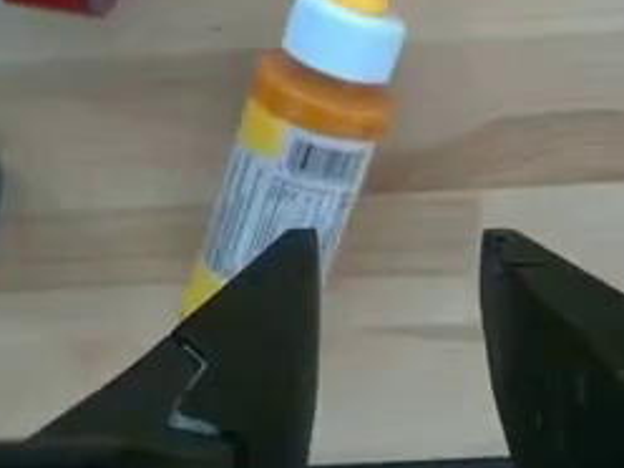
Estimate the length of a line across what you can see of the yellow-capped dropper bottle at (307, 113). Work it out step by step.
Real size: about 3.2 cm
Opposite edges: (250, 93), (380, 140)
Size in the image = sqrt((380 - 250)^2 + (140 - 93)^2) = 138 px
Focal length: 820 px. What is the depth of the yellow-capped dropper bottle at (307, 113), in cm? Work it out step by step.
Distance = focal length * real size / size in the image = 820 * 3.2 / 138 = 19.0 cm
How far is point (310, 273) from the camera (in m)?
0.093
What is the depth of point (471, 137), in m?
0.223
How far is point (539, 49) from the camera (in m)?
0.214
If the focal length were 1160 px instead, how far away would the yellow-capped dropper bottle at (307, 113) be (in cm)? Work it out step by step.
Distance = focal length * real size / size in the image = 1160 * 3.2 / 138 = 26.9 cm
